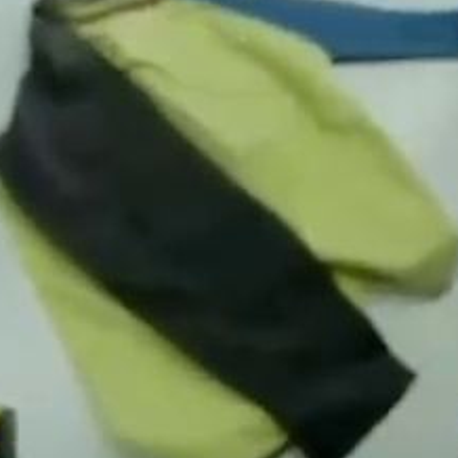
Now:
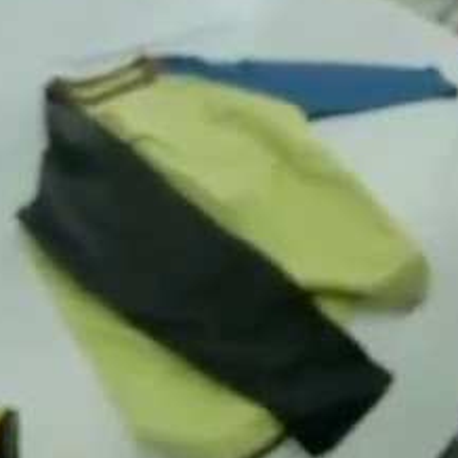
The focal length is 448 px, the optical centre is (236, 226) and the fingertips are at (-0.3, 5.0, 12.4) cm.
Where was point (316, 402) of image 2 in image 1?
[325, 403]
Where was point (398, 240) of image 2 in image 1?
[428, 213]
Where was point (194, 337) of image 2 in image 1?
[186, 314]
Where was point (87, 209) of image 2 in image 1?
[69, 144]
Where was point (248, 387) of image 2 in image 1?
[248, 383]
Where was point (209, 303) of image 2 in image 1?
[208, 273]
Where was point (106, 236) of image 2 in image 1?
[89, 178]
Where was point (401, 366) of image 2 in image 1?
[423, 362]
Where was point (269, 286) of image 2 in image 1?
[281, 256]
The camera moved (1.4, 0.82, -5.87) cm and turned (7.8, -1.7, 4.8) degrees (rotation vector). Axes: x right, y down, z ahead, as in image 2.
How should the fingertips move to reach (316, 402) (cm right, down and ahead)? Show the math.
Match in image 1: (325, 403)
Lens distortion: large, but it has little effect on this depth
Corrected for the turn = (325, 403) rotated by (-7.8, 1.7, -4.8) degrees = (364, 470)
Disparity in y = 470 − 402 = 68 px
Pixels from centre = 470 − 226 = 244 px
Depth = (focal length × move down − pixels from centre × move ahead) ÷ disparity = (448 × 0.82 − 244 × (-5.87)) ÷ 68 = (367.36 − (-1432.28)) ÷ 68 = 1799.64 ÷ 68 = 26.5 cm
Right of the camera ≈ 5.0 cm
Down from the camera ≈ 11.1 cm
From the fingertips = (right, down, depth) − fingertips = (5.0, 11.1, 26.5) − (-0.3, 5.0, 12.4) = (5.3, 6.1, 14.1) cm
If I closed now, would that point be between the fingertips? no
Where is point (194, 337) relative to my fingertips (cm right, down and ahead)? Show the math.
Match in image 1: (186, 314)
Lens distortion: small
Corrected for the turn = (186, 314) rotated by (-7.8, 1.7, -4.8) degrees = (208, 383)
Disparity in y = 383 − 337 = 46 px
Pixels from centre = 383 − 226 = 157 px
Depth = (focal length × move down − pixels from centre × move ahead) ÷ disparity = (448 × 0.82 − 157 × (-5.87)) ÷ 46 = (367.36 − (-921.59)) ÷ 46 = 1288.95 ÷ 46 = 28.0 cm
Right of the camera ≈ -2.7 cm
Down from the camera ≈ 7.1 cm
From the fingertips = (right, down, depth) − fingertips = (-2.7, 7.1, 28.0) − (-0.3, 5.0, 12.4) = (-2.4, 2.1, 15.6) cm
If I closed now, would that point be between the fingertips? no
